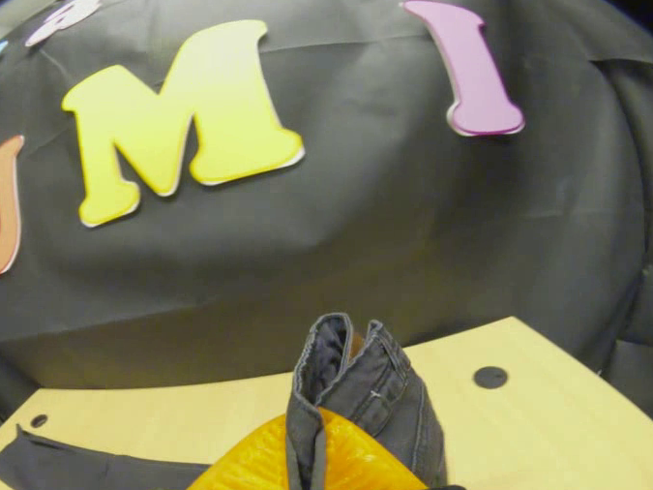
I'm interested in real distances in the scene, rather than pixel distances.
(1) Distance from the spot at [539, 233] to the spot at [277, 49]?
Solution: I'd say 54.0 centimetres.
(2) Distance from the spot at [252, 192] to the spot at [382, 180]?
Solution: I'd say 17.0 centimetres.
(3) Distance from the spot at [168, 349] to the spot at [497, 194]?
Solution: I'd say 59.2 centimetres.
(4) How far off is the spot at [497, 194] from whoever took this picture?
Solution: It's roughly 43.7 centimetres from the lens.
